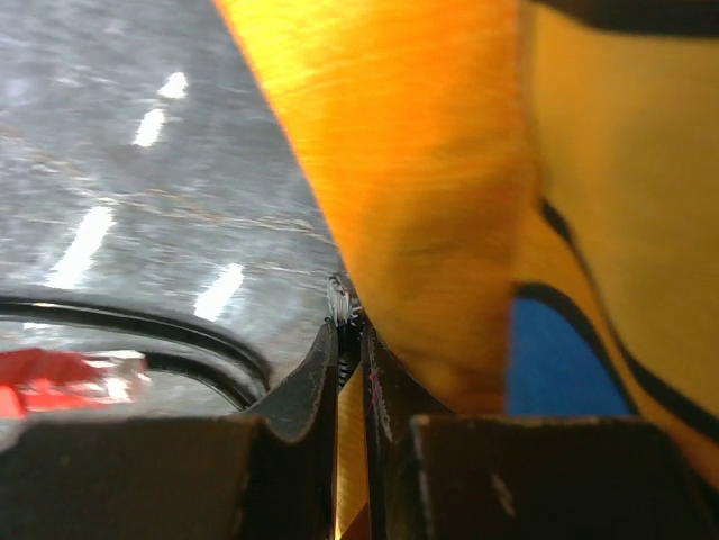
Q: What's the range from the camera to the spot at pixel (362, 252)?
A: 12.5 cm
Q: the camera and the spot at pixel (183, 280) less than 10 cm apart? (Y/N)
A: N
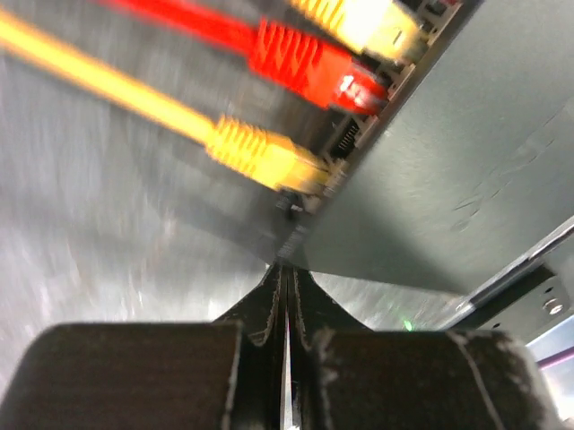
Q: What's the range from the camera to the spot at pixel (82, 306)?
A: 13.6 cm
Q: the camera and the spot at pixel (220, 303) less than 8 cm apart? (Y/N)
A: N
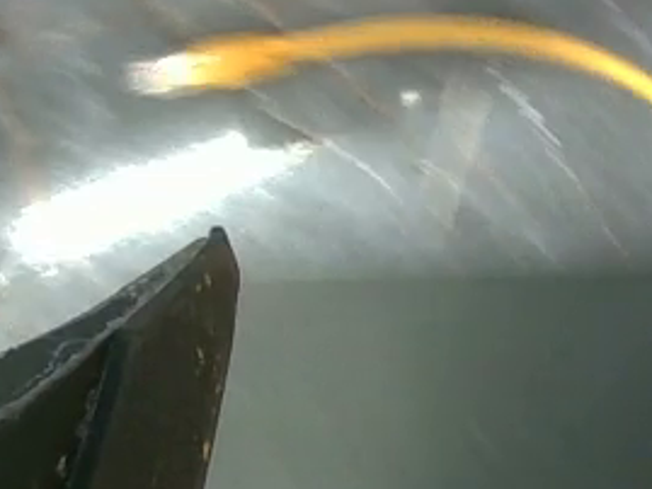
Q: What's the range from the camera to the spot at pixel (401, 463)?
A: 27.1 cm
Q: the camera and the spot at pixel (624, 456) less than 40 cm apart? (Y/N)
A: Y
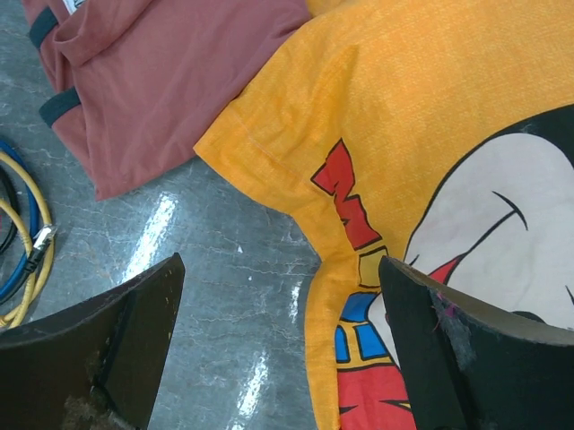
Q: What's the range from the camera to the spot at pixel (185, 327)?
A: 33.4 cm
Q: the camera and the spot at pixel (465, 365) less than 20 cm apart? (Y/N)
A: Y
